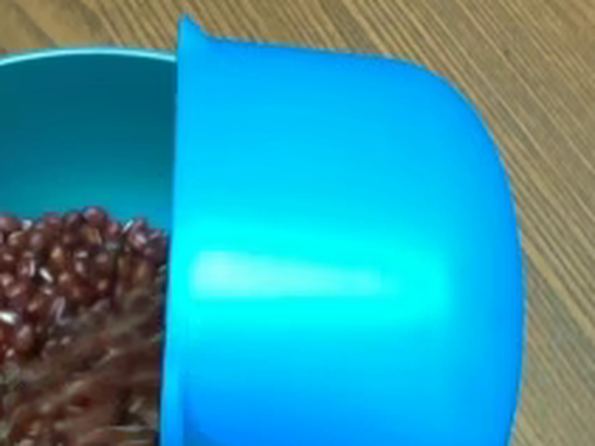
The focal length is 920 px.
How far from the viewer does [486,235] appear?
115 millimetres

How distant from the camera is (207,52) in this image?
119 millimetres

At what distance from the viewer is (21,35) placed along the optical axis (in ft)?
1.065

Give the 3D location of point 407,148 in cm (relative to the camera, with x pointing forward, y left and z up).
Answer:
(11.6, -1.3, 0.9)

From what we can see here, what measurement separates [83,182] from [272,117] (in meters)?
0.144

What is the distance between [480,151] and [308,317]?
0.034 metres

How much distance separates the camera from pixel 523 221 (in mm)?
347

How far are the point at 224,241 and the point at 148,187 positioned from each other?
150 mm

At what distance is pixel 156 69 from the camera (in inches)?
8.49

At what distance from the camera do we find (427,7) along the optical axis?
1.229 ft

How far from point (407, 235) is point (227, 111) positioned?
26 millimetres

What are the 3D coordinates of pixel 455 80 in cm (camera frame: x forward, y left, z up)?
(36.4, -6.0, 5.6)

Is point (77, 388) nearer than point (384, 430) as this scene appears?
No

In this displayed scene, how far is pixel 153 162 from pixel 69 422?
71 mm

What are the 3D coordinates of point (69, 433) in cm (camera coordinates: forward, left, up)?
(22.4, 5.7, -5.2)

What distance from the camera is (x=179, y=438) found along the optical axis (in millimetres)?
103

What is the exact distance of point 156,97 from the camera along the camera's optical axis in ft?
0.730

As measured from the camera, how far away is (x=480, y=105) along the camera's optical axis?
0.362 metres

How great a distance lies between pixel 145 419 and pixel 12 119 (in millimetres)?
82
